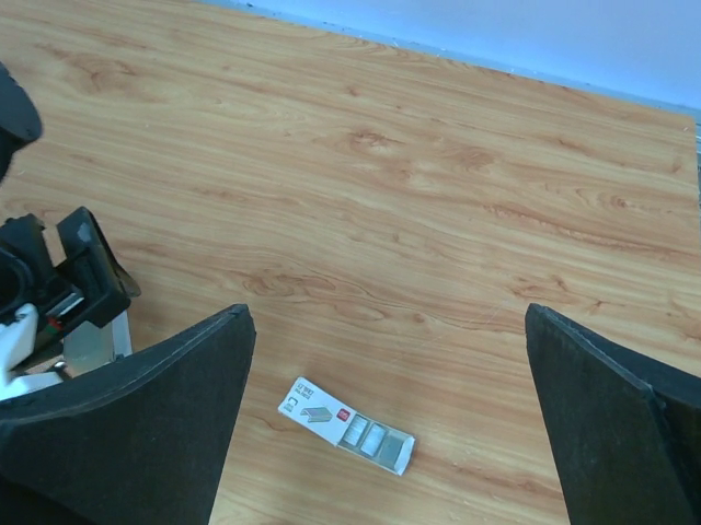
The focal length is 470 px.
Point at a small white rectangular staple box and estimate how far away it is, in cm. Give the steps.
Location: (359, 434)
Endpoints: (287, 394), (409, 460)
Size in pixels = sqrt((409 - 287)^2 + (460 - 394)^2) = 139 px
True size ≈ 10.6 cm
Distance = focal length * true size / size in pixels = 470 * 10.6 / 139 = 35.8 cm
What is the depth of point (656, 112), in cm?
55.5
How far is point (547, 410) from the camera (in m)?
0.128
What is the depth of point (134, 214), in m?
0.448
